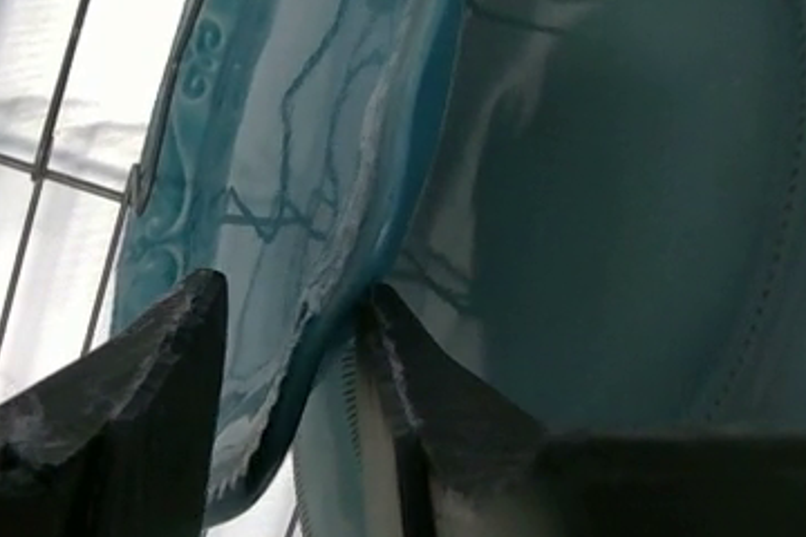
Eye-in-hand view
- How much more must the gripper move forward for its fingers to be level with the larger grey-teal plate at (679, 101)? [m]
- 0.023 meters forward.
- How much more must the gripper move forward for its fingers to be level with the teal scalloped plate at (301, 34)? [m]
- 0.097 meters forward.
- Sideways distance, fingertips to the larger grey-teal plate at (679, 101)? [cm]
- From here, 6.5 centimeters right.
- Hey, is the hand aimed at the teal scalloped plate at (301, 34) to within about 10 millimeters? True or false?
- false
